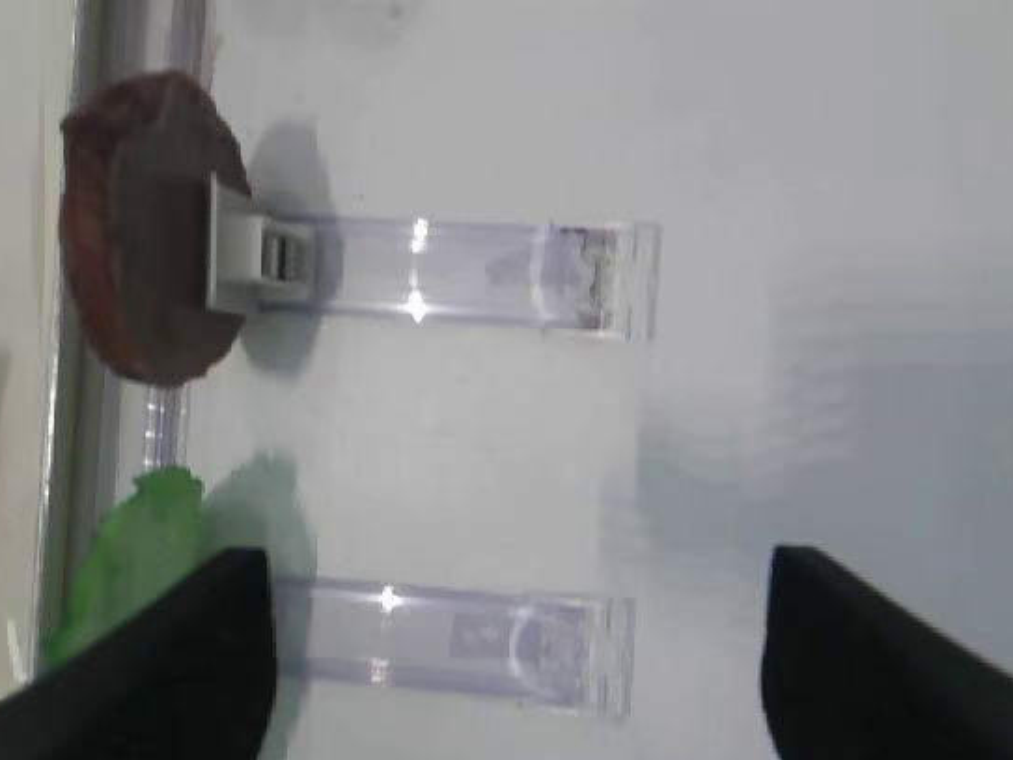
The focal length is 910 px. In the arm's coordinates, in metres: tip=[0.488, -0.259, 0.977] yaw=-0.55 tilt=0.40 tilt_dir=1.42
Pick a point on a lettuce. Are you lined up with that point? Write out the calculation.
Lettuce: at (133, 553)
Going straight down, the gripper lands at: (605, 487)
Gap right in the picture ≈ -0.128 m
Gap up in the picture ≈ -0.015 m
Picture right, in the arm's axes = (cos(yaw), sin(yaw)) = (cos(-0.55), sin(-0.55)) = (0.853, -0.523)
Picture up, in the arm's axes = (-sin(yaw), cos(yaw)) = (0.523, 0.853)
Move = gap right × picture right + gap up × picture up = -0.128 × (0.853, -0.523) + (-0.015) × (0.523, 0.853) = (-0.117, 0.054) m
Target = tip + move = (0.488, -0.259) + (-0.117, 0.054) = (0.371, -0.205) m
Distance to move = √((-0.117)² + 0.054²) = 0.129 m
Lined up (within 0.02 m)? 0.129 ≥ 0.02, so no
